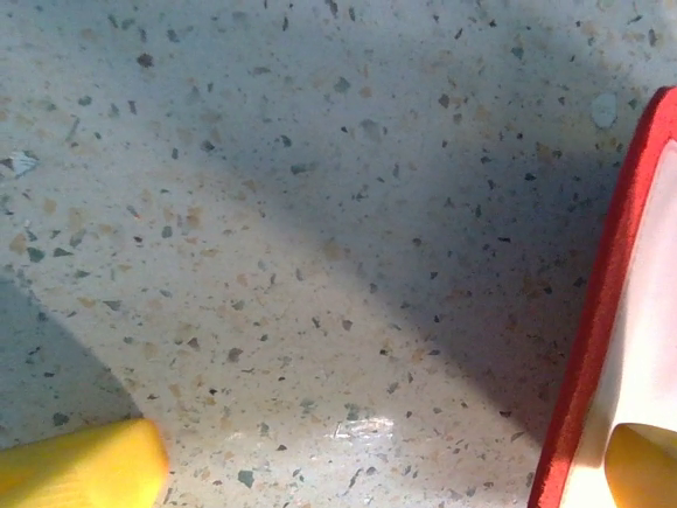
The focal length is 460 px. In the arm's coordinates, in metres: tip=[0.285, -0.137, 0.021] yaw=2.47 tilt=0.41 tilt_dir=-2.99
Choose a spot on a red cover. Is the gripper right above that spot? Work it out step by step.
Red cover: pixel (574, 402)
Spot straight below the gripper: (365, 419)
Error right in the picture ≈ 0.035 m
Error up in the picture ≈ 0.012 m
Picture right, in the arm's axes = (cos(yaw), sin(yaw)) = (cos(2.47), sin(2.47)) = (-0.783, 0.622)
Picture up, in the arm's axes = (-sin(yaw), cos(yaw)) = (-0.622, -0.783)
Move = error right × picture right + error up × picture up = 0.035 × (-0.783, 0.622) + 0.012 × (-0.622, -0.783) = (-0.035, 0.012) m
New position = tip + move = (0.285, -0.137) + (-0.035, 0.012) = (0.250, -0.125) m
Length of the move = √((-0.035)² + 0.012²) = 0.037 m
Lined up (within 0.02 m)? 0.037 ≥ 0.02, so no
